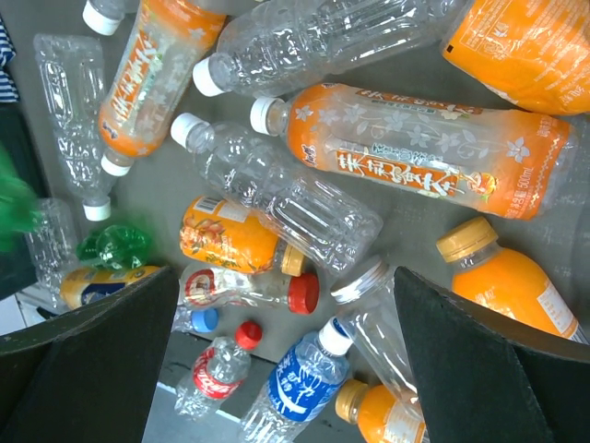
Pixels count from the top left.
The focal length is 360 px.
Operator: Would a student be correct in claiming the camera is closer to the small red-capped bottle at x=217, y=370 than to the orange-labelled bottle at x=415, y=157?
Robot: no
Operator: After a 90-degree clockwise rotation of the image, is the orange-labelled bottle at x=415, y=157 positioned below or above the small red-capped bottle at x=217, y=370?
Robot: below
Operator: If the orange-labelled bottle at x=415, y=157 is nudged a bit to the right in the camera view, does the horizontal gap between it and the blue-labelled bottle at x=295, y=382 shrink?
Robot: no
